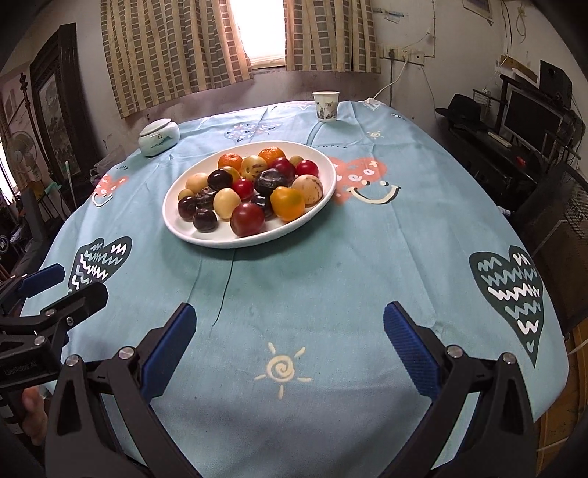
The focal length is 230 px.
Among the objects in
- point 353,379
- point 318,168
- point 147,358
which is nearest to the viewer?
point 147,358

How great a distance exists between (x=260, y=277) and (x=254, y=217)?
2.53 inches

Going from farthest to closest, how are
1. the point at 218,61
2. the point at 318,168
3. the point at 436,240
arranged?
the point at 218,61 > the point at 318,168 > the point at 436,240

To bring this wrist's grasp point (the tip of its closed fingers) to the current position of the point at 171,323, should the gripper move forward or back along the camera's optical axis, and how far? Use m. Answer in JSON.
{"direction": "back", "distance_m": 0.044}

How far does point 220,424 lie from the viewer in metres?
0.125

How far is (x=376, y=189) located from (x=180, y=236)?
0.273 meters

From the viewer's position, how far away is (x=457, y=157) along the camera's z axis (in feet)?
3.748

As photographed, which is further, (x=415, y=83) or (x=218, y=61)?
(x=415, y=83)

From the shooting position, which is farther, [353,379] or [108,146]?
[108,146]

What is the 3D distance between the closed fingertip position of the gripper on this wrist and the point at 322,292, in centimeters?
8.7

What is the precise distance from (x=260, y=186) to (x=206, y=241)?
0.099 m

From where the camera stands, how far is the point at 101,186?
43.2cm

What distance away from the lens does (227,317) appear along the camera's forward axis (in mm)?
199

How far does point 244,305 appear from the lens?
0.682 feet

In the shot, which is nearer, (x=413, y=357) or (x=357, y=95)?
(x=413, y=357)

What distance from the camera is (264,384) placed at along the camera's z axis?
0.152 metres

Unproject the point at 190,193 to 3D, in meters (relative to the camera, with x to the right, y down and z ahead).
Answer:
(-0.149, -0.070, 0.309)

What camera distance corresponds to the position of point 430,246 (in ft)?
0.740

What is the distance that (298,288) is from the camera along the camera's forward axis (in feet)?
0.710

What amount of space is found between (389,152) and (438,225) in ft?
0.652

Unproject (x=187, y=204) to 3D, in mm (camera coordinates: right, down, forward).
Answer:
(-140, -49, 282)

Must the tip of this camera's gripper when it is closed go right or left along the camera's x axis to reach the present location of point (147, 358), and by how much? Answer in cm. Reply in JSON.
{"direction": "left", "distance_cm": 5.3}

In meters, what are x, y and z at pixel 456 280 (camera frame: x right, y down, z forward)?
(0.173, 0.042, 0.188)

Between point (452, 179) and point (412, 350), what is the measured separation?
35.3 centimetres

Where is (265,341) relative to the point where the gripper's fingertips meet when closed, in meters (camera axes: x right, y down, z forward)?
(-0.023, 0.051, 0.052)

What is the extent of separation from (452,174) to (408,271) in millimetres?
245

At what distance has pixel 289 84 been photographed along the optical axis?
998mm
